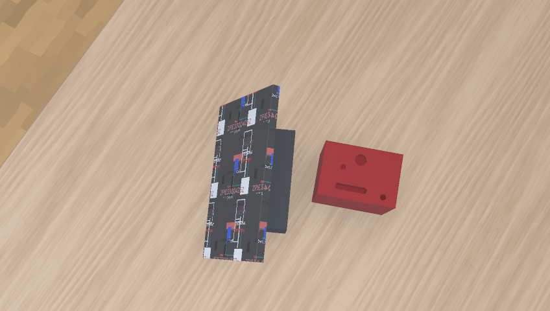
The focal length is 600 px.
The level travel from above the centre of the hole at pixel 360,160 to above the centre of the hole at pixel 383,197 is 4 cm.
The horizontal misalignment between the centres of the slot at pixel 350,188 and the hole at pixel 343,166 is 2 cm.
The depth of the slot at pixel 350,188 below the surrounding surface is 1 cm.
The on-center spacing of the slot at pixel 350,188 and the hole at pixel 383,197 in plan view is 3 cm.
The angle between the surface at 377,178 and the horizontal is 0 deg.
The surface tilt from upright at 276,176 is 90 deg.
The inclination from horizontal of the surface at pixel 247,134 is 59 deg.
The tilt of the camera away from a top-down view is 11 deg.
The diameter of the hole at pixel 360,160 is 1 cm.
